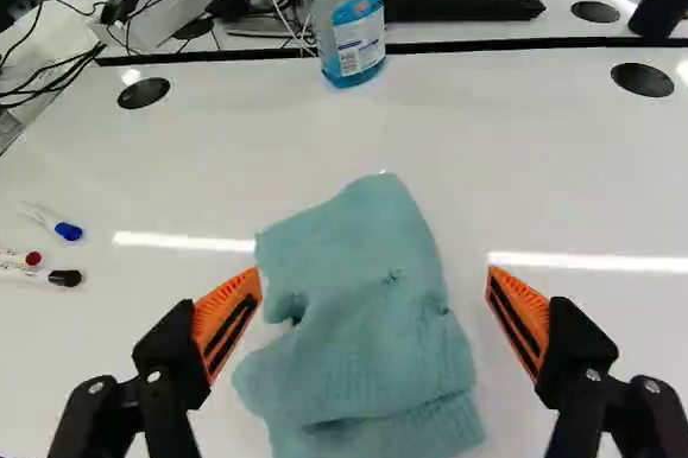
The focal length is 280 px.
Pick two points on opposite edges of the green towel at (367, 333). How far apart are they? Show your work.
Actual size ≈ 18.0 cm
Edge pixels: (234, 377), (447, 308)
Size in the image = sqrt((447 - 234)^2 + (377 - 308)^2) = 224 px
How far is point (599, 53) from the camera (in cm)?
47.3
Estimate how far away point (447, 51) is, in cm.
52.5
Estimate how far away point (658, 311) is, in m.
0.251
